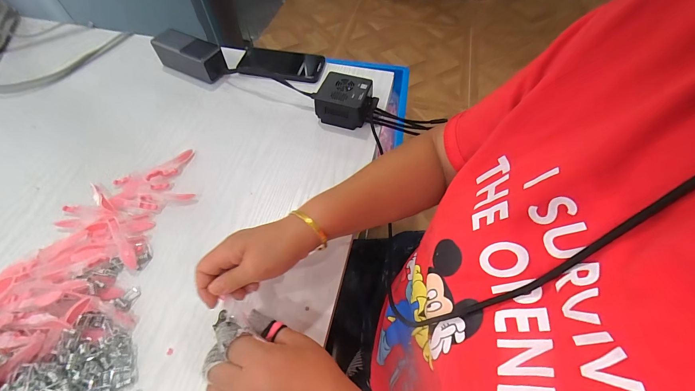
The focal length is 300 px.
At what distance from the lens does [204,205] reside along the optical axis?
0.418 metres

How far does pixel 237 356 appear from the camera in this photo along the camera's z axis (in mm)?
248

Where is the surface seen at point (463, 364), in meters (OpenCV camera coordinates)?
(0.087, 0.126, 0.226)

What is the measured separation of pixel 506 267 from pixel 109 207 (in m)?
0.469

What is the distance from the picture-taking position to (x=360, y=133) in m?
0.492

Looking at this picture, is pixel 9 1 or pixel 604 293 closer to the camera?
pixel 604 293

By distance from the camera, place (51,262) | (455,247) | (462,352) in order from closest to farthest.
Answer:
(462,352) < (455,247) < (51,262)

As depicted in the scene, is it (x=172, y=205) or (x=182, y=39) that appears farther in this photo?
(x=182, y=39)

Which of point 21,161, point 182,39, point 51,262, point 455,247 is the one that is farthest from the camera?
point 182,39

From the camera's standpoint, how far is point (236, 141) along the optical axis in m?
0.490

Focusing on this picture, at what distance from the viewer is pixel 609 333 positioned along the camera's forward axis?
0.159 meters

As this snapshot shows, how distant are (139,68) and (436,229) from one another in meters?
0.620

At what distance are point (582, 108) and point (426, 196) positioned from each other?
0.633 feet

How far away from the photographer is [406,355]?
33.8 cm

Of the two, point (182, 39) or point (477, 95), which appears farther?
point (477, 95)

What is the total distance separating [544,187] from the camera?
0.666ft

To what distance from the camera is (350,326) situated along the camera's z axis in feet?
1.671

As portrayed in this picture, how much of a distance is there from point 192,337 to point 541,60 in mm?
427

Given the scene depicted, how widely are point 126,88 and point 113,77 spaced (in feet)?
0.143

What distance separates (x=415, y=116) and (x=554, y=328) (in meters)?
1.437

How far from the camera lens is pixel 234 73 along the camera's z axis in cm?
56.0

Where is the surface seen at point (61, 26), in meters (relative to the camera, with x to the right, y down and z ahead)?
(-0.624, -0.368, 0.659)

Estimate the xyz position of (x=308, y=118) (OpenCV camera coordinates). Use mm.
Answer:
(-65, -130, 511)
